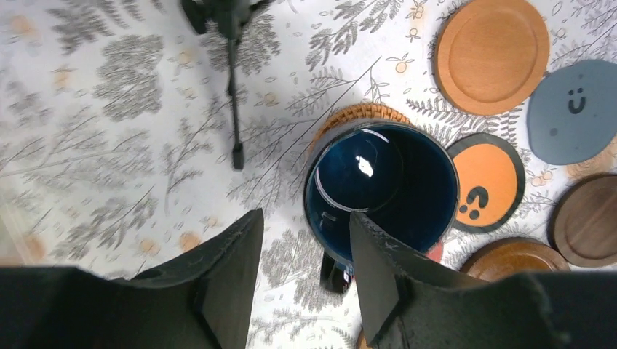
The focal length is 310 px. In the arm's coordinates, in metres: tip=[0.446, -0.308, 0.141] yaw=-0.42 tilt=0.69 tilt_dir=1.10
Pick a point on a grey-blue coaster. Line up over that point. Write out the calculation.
Grey-blue coaster: pixel (572, 103)
Where the gripper would land: (303, 201)
Offset right in the image ≈ 0.226 m
Offset up in the image ≈ 0.059 m
Image right, in the arm's axes = (cos(yaw), sin(yaw)) = (cos(-0.42), sin(-0.42)) = (0.913, -0.408)
Image up, in the arm's axes = (-sin(yaw), cos(yaw)) = (0.408, 0.913)
Move = offset right × image right + offset up × image up = 0.226 × (0.913, -0.408) + 0.059 × (0.408, 0.913) = (0.230, -0.038) m
Goal = tip + move = (0.446, -0.308) + (0.230, -0.038) = (0.676, -0.346) m
Length of the move = √(0.230² + (-0.038)²) = 0.233 m
Already lined up (within 0.02 m)? 0.233 ≥ 0.02, so no
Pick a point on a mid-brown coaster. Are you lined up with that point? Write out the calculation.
Mid-brown coaster: pixel (511, 256)
Where the gripper would land: (303, 201)
Offset right in the image ≈ 0.189 m
Offset up in the image ≈ -0.075 m
Image right, in the arm's axes = (cos(yaw), sin(yaw)) = (cos(-0.42), sin(-0.42)) = (0.913, -0.408)
Image up, in the arm's axes = (-sin(yaw), cos(yaw)) = (0.408, 0.913)
Move = offset right × image right + offset up × image up = 0.189 × (0.913, -0.408) + (-0.075) × (0.408, 0.913) = (0.142, -0.146) m
Goal = tip + move = (0.446, -0.308) + (0.142, -0.146) = (0.588, -0.454) m
Length of the move = √(0.142² + (-0.146)²) = 0.204 m
Lined up (within 0.02 m)? 0.204 ≥ 0.02, so no
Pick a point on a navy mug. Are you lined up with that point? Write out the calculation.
Navy mug: pixel (382, 171)
Where the gripper would land: (303, 201)
Offset right in the image ≈ 0.065 m
Offset up in the image ≈ 0.005 m
Image right, in the arm's axes = (cos(yaw), sin(yaw)) = (cos(-0.42), sin(-0.42)) = (0.913, -0.408)
Image up, in the arm's axes = (-sin(yaw), cos(yaw)) = (0.408, 0.913)
Move = offset right × image right + offset up × image up = 0.065 × (0.913, -0.408) + 0.005 × (0.408, 0.913) = (0.061, -0.022) m
Goal = tip + move = (0.446, -0.308) + (0.061, -0.022) = (0.507, -0.330) m
Length of the move = √(0.061² + (-0.022)²) = 0.065 m
Lined up (within 0.02 m)? 0.065 ≥ 0.02, so no
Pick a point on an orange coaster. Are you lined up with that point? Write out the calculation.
Orange coaster: pixel (493, 45)
Where the gripper would land: (303, 201)
Offset right in the image ≈ 0.150 m
Offset up in the image ≈ 0.103 m
Image right, in the arm's axes = (cos(yaw), sin(yaw)) = (cos(-0.42), sin(-0.42)) = (0.913, -0.408)
Image up, in the arm's axes = (-sin(yaw), cos(yaw)) = (0.408, 0.913)
Move = offset right × image right + offset up × image up = 0.150 × (0.913, -0.408) + 0.103 × (0.408, 0.913) = (0.179, 0.033) m
Goal = tip + move = (0.446, -0.308) + (0.179, 0.033) = (0.625, -0.275) m
Length of the move = √(0.179² + 0.033²) = 0.182 m
Lined up (within 0.02 m)? 0.182 ≥ 0.02, so no
